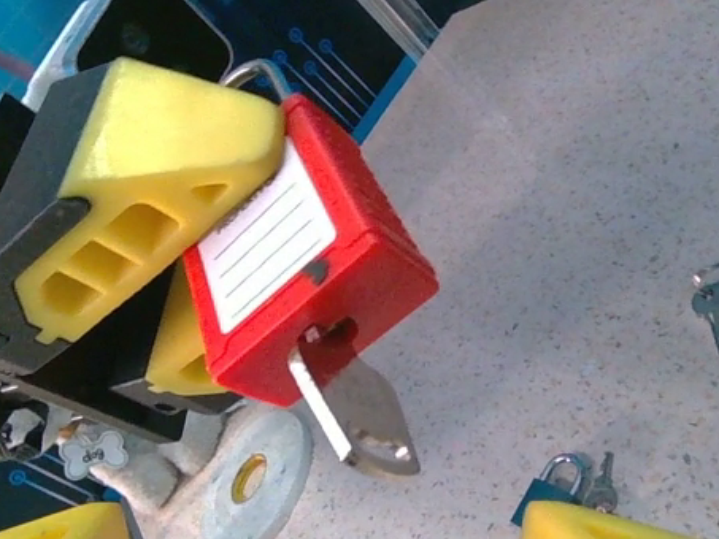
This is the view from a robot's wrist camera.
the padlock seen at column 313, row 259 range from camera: 10 cm
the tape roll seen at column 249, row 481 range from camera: 48 cm
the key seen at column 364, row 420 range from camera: 9 cm
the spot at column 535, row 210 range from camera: 44 cm
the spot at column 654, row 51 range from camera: 46 cm
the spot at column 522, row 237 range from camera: 43 cm
